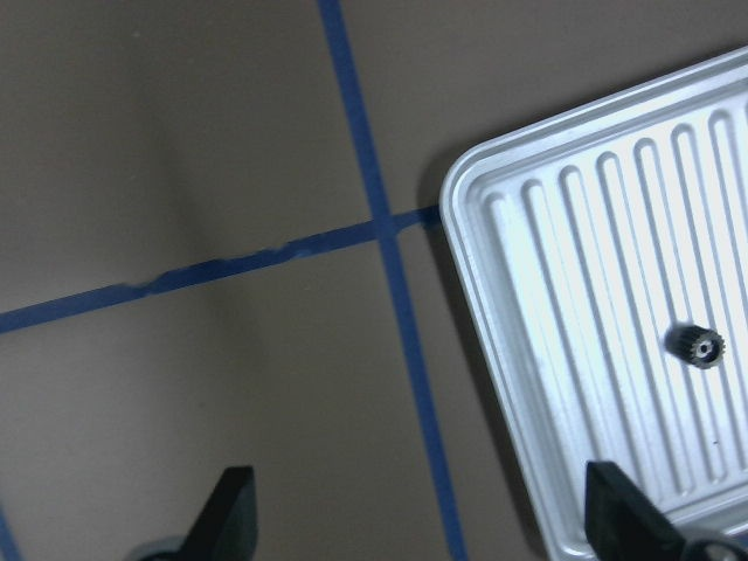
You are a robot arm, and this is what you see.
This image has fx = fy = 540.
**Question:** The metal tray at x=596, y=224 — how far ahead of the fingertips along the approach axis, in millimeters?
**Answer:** 137 mm

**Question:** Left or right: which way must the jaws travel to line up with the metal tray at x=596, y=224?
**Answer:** right

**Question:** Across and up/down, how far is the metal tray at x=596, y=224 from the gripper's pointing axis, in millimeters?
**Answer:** 104 mm to the right, then 73 mm up

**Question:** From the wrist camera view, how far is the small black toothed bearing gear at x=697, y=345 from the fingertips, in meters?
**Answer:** 0.213 m

